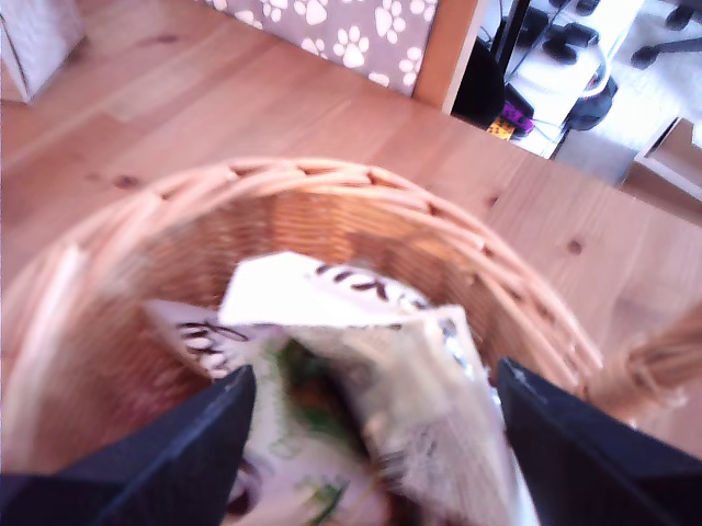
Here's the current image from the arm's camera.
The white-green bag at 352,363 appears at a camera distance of 16.0 cm.
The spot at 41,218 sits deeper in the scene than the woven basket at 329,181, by 12.5 cm.
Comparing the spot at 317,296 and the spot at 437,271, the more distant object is the spot at 437,271.
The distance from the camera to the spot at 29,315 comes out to 13.8 cm.
